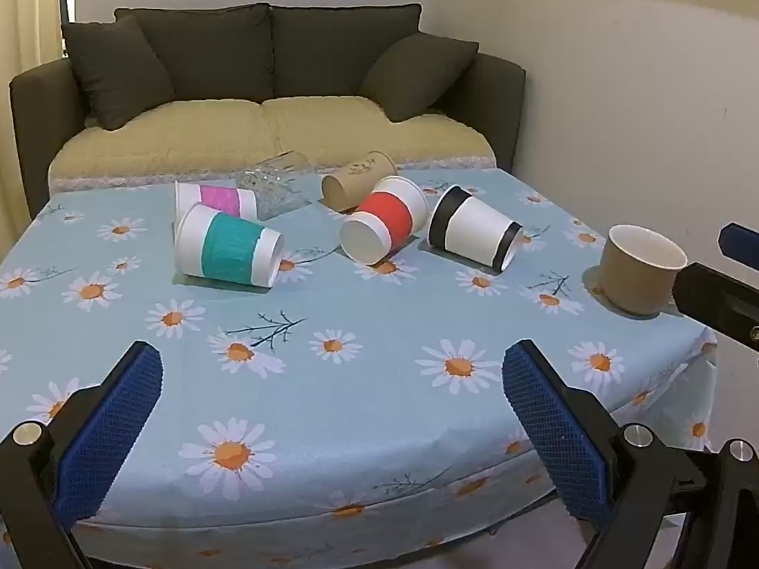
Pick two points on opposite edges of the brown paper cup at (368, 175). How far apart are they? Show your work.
Real size ≈ 10.6 cm
Endpoints: (323, 200), (393, 163)
Size in pixels = √((393 - 323)² + (200 - 163)²) = 79 px
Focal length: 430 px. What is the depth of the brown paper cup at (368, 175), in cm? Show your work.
Depth = focal length × real size / size in pixels = 430 × 10.6 / 79 = 57.7 cm
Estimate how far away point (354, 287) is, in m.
0.41
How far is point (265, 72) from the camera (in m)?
1.36
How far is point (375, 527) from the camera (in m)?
0.28
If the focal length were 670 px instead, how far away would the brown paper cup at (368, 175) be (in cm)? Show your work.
Depth = focal length × real size / size in pixels = 670 × 10.6 / 79 = 89.9 cm
